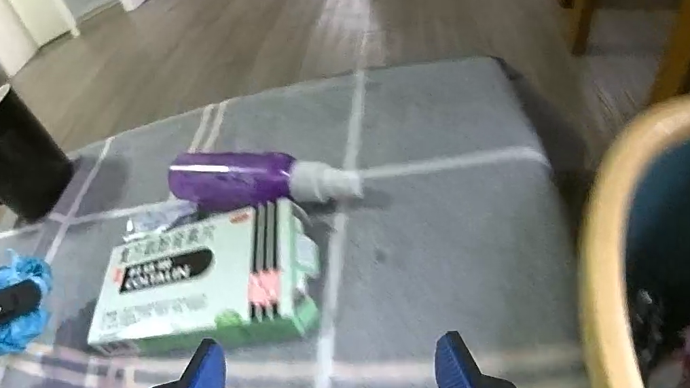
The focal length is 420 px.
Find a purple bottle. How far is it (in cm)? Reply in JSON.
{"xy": [220, 182], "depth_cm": 24.1}
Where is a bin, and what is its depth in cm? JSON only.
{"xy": [676, 216], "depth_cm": 21.3}
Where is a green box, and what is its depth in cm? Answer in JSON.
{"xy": [227, 277], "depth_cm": 20.5}
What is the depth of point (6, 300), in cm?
18.3
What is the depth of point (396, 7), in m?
0.86
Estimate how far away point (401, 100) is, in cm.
27.3
